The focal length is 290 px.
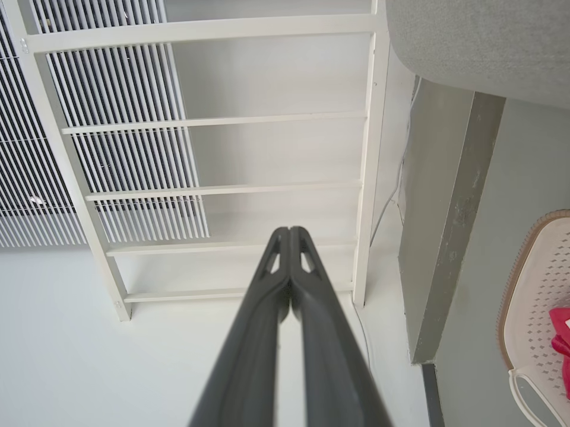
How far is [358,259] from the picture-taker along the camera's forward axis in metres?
0.970

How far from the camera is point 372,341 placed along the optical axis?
101.6 cm

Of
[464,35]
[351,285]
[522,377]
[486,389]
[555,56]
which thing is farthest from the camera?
[351,285]

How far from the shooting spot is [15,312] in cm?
108.1

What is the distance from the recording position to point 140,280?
107.8cm

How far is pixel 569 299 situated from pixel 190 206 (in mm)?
901

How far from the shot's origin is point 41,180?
3.362 feet

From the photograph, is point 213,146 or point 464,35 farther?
point 213,146

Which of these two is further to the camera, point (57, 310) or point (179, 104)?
point (57, 310)

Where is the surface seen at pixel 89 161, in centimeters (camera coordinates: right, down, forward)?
(-56.3, -15.3, 82.9)

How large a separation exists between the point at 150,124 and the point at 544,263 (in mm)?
883

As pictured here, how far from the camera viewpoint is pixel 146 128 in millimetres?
781

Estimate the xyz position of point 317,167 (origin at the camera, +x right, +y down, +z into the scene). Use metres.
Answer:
(0.124, -0.172, 1.085)

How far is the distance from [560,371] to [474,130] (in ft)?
1.562

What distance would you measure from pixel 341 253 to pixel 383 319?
0.899 ft

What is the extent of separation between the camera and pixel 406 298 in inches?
40.68

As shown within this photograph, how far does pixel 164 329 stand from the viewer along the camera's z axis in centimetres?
105.6

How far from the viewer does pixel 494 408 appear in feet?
2.274

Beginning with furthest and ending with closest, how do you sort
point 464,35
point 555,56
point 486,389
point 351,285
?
1. point 351,285
2. point 486,389
3. point 464,35
4. point 555,56

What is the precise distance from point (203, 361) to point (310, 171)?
0.780 meters

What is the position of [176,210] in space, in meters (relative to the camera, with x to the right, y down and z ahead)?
(-0.343, -0.009, 0.928)

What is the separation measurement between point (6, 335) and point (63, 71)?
1.010 metres

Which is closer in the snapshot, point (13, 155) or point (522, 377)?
point (522, 377)
